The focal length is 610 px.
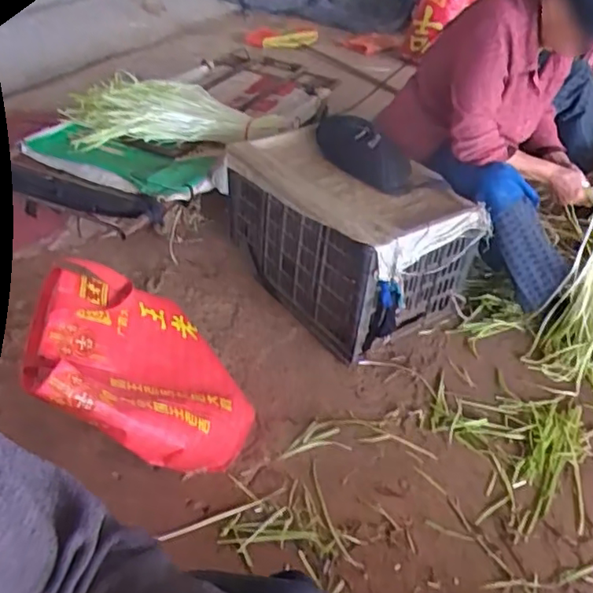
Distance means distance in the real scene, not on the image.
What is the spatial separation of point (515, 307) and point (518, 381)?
23.6 centimetres

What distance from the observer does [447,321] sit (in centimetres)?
142.3

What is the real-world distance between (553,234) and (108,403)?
1.29 m

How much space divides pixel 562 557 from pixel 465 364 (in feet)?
1.43

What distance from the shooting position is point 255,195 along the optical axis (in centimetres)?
141.2

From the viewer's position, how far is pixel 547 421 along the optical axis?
1209 millimetres

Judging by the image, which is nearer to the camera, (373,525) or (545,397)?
(373,525)

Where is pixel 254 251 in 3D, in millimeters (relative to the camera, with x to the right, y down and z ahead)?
(-103, -111, 1492)

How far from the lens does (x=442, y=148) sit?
1443mm

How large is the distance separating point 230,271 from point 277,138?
0.36m

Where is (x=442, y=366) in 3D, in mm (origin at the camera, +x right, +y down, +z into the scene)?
(314, 150, 1311)

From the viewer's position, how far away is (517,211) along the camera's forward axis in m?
1.32

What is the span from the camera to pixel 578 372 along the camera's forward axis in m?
1.33

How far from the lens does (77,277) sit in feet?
3.33

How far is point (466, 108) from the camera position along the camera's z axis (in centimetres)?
137.5

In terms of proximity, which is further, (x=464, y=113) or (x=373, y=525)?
(x=464, y=113)

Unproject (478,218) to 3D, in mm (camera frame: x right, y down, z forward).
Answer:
(377, -162, 1264)

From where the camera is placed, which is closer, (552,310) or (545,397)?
(545,397)

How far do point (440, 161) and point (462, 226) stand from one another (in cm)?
28.1

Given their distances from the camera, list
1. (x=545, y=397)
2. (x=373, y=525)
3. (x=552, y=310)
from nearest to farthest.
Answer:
(x=373, y=525)
(x=545, y=397)
(x=552, y=310)

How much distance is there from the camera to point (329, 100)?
209.1 centimetres

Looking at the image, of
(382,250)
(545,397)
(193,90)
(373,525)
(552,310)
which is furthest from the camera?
(193,90)

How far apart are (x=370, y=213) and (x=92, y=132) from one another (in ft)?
2.74
